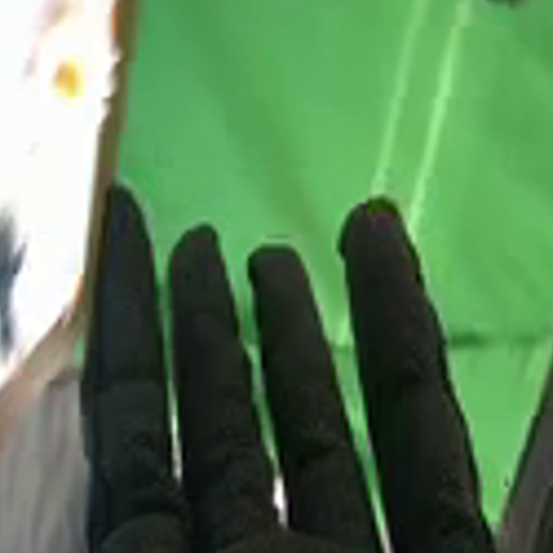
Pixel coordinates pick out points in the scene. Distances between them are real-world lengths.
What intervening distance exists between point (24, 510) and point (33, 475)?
3.31 inches

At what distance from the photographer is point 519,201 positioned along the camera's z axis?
4.406 feet

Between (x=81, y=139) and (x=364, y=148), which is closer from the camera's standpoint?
(x=81, y=139)

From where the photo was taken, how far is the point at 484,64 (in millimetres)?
1328

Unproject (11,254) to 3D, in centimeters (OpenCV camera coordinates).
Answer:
(-16.6, -0.8, 32.1)

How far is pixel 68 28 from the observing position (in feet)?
1.130

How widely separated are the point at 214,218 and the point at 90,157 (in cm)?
104.9

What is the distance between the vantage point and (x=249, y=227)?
1.461 m

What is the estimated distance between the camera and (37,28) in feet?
1.001

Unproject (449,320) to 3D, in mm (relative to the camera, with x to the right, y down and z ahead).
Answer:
(486, 70, 1381)

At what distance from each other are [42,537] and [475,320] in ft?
6.486

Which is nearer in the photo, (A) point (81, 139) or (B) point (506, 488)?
(A) point (81, 139)

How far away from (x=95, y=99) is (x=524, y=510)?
102.50 inches

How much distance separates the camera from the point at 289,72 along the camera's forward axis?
139.7 cm

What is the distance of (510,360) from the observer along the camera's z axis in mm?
1369

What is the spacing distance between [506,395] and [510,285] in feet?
0.582

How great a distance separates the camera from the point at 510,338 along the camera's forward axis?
1364 millimetres

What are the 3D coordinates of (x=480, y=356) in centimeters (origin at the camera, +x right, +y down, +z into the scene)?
(57.3, 12.6, 137.5)

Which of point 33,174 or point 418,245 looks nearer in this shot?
point 33,174

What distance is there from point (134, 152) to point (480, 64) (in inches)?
38.10

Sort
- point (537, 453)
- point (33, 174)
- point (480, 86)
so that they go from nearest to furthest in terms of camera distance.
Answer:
point (33, 174)
point (480, 86)
point (537, 453)

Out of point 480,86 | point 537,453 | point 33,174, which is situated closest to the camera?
point 33,174

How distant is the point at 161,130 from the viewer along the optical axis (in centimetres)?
144.5
